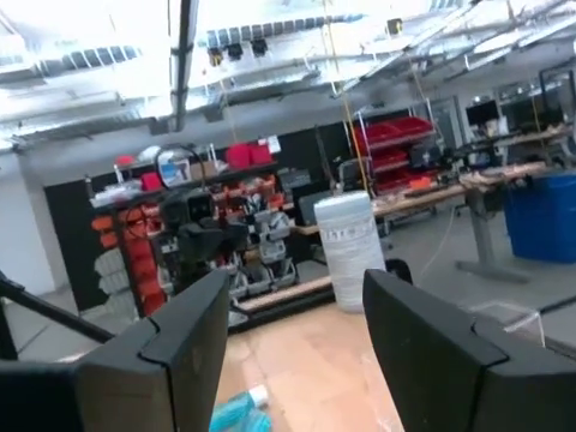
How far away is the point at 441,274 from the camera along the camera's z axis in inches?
131.75

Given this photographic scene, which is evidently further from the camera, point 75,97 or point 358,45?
point 358,45

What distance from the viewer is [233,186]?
93.64 inches

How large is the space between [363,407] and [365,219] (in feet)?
1.140

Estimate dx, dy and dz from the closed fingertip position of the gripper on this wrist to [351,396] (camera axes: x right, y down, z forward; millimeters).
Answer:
(75, 203, 372)

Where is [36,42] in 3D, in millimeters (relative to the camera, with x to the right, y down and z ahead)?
(-2395, -1655, 3492)

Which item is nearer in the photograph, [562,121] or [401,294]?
[401,294]

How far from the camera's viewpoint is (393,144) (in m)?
4.592

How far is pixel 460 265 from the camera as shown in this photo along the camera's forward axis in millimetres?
3426

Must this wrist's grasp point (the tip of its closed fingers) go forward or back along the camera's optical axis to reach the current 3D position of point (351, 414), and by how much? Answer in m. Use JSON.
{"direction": "forward", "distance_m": 0.338}

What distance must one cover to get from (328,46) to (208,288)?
5.186 meters

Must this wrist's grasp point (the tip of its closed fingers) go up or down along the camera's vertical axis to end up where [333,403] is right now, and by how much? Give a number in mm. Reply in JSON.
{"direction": "down", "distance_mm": 210}

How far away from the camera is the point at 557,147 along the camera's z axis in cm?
531.7

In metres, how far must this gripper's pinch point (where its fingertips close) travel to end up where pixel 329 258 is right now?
0.648

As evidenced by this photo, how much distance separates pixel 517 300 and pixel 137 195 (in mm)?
2535

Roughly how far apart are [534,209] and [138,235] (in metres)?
2.902

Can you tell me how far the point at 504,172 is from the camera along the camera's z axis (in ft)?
9.589

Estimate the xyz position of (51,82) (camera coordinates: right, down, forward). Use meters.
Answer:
(-2.550, -1.443, 3.963)

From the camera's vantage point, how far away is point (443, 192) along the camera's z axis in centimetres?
268.7

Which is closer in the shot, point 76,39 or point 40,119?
point 76,39

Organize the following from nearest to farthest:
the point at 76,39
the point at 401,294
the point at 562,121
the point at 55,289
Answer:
the point at 401,294
the point at 76,39
the point at 55,289
the point at 562,121

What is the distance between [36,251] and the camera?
460.2 cm

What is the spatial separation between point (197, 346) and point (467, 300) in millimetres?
2989

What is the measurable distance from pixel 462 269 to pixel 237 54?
124.68 inches

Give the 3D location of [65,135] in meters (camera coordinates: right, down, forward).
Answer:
(-2.819, -1.028, 4.685)

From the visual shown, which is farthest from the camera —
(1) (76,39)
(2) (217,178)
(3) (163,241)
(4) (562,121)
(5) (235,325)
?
(4) (562,121)

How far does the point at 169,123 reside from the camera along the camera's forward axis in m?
4.896
